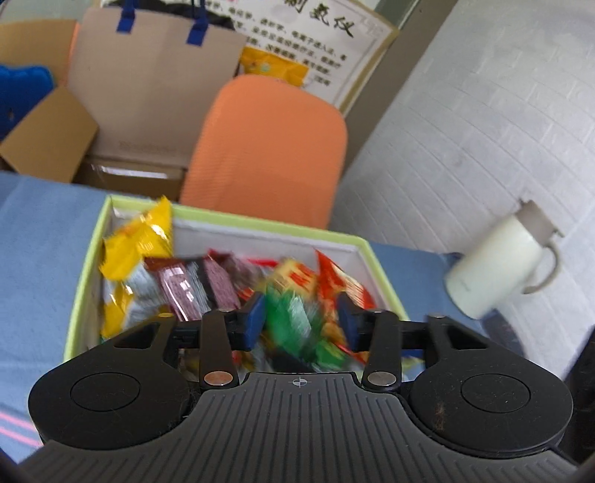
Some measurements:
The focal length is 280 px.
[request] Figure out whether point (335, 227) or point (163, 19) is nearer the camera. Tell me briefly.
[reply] Point (163, 19) is in front.
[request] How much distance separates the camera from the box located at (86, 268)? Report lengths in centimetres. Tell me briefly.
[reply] Depth: 14.1 cm.
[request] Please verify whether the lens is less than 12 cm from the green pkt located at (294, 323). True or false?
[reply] False
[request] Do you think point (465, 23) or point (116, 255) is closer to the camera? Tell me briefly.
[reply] The closer one is point (116, 255).
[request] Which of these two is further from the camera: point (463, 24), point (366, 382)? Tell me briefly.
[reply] Point (463, 24) is further.
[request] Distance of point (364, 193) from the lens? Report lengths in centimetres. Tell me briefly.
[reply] That's 101.3 cm.
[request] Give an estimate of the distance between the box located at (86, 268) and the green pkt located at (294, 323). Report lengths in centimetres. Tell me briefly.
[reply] About 15.7 cm apart.
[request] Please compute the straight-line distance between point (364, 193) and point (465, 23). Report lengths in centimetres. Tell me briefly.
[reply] Around 76.5 cm.
